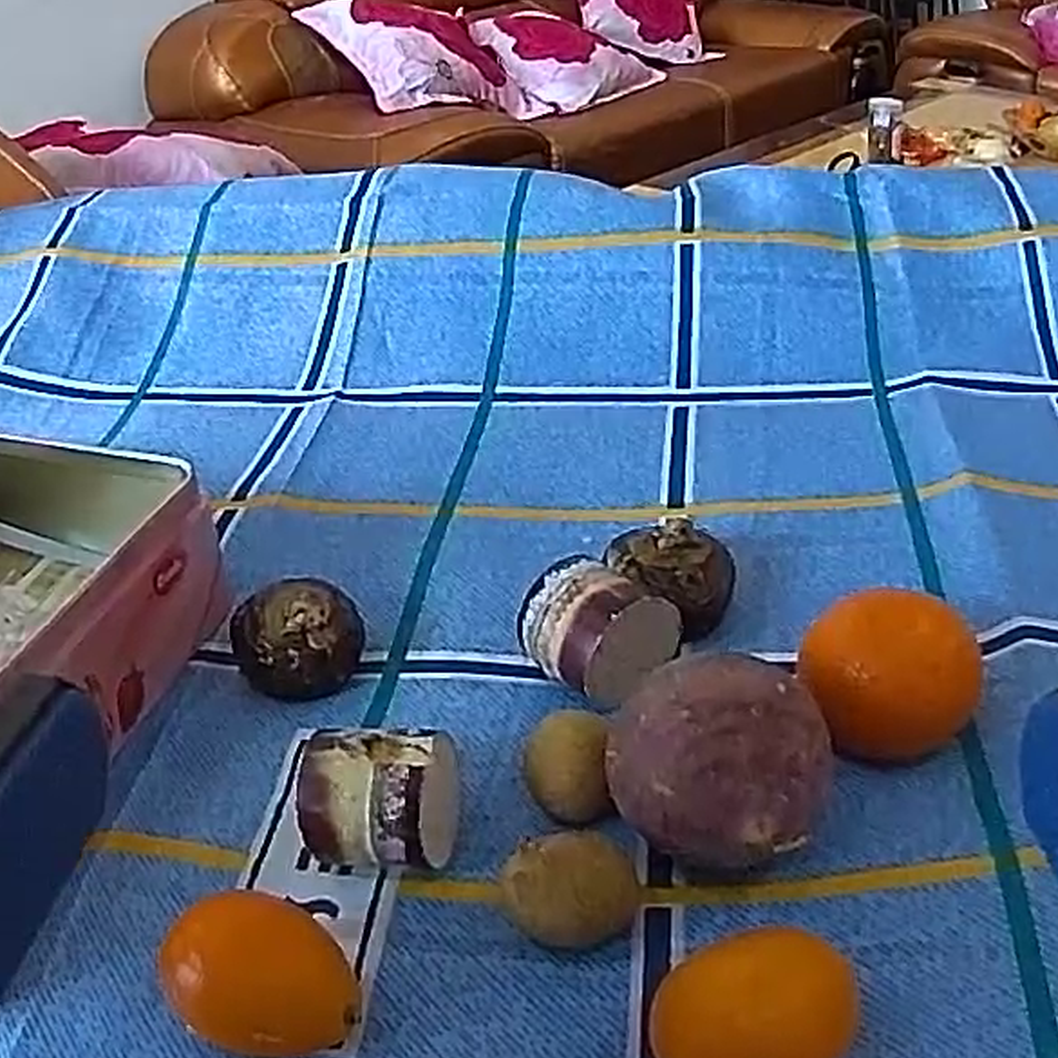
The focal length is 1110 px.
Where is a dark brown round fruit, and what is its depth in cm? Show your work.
Location: (299, 637)
Opposite edges: (291, 577), (303, 700)
Size in the image = √((303 - 291)² + (700 - 577)²) = 124 px
Actual size ≈ 3.5 cm
Distance = focal length × actual size / size in the image = 1110 × 3.5 / 124 = 31.3 cm
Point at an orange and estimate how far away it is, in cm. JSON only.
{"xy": [892, 673], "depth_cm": 24.9}
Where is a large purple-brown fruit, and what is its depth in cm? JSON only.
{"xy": [720, 782], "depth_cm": 21.2}
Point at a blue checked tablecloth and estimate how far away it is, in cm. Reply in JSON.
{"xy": [910, 389], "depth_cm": 42.2}
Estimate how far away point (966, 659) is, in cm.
25.1
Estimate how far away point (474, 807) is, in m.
0.255
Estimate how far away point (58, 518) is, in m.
0.354
